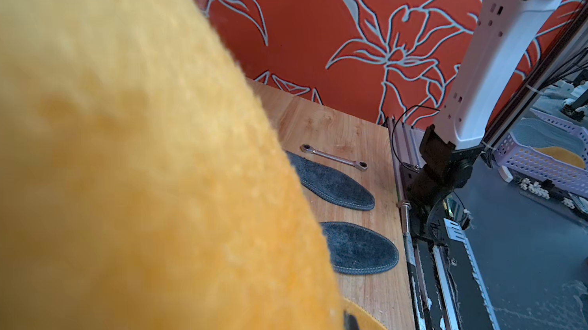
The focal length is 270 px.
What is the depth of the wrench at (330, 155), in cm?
55.5
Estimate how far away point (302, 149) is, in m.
0.527
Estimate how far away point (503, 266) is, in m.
0.464
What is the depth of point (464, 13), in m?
0.596
